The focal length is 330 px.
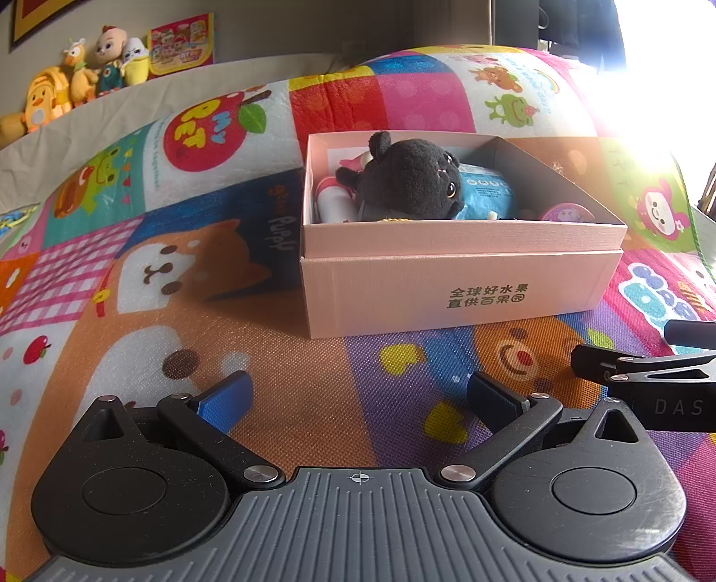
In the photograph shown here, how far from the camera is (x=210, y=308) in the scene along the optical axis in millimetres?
203

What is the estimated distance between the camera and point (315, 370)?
0.543 ft

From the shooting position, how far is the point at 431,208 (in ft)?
0.67

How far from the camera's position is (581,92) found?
1.172 feet

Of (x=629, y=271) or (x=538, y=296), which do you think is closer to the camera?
(x=538, y=296)

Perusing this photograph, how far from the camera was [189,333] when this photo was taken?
0.604ft

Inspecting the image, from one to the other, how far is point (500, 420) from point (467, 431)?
35 mm

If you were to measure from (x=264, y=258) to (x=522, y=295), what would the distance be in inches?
7.19

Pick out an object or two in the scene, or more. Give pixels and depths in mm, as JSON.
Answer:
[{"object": "picture card", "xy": [181, 43], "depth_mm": 783}, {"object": "blue packet", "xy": [485, 190], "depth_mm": 240}, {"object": "colourful cartoon play mat", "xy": [134, 278], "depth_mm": 232}, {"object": "round pink tin", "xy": [566, 212], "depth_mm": 181}, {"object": "pink cardboard box", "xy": [461, 291], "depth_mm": 170}, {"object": "black plush cat", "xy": [412, 178], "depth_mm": 199}]

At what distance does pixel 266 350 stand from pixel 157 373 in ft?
0.21

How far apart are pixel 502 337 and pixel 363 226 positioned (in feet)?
0.35

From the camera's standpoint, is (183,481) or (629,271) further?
(629,271)

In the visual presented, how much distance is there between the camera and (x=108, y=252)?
0.27 m

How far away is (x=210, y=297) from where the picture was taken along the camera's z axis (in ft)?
0.69

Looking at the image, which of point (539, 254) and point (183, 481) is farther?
point (539, 254)

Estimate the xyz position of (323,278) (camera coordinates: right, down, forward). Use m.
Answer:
(-0.017, -0.007, 0.156)

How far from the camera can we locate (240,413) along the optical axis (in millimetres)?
131

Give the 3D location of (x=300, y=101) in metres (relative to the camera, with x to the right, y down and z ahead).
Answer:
(-0.065, -0.212, 0.323)
